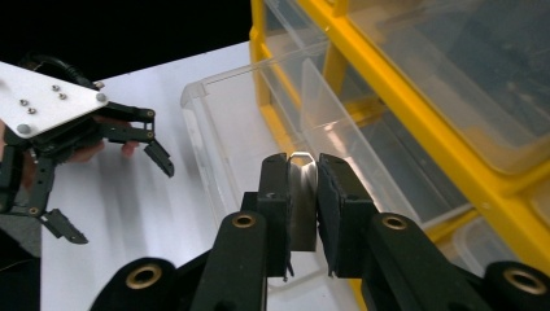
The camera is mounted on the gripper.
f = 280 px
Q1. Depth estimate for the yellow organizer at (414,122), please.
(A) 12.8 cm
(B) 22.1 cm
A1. A

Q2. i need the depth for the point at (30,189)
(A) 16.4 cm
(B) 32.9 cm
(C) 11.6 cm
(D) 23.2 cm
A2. D

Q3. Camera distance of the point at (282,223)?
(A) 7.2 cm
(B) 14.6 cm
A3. A

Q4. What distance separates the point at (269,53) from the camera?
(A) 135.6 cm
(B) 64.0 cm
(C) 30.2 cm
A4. C

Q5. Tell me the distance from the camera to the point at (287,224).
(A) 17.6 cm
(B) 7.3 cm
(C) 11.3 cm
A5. B

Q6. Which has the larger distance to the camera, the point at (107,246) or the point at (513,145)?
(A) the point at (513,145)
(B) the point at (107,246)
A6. B

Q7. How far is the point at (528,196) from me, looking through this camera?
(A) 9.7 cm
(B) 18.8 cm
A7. A

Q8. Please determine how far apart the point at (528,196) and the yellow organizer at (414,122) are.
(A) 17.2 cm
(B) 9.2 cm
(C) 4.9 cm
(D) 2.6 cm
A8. C

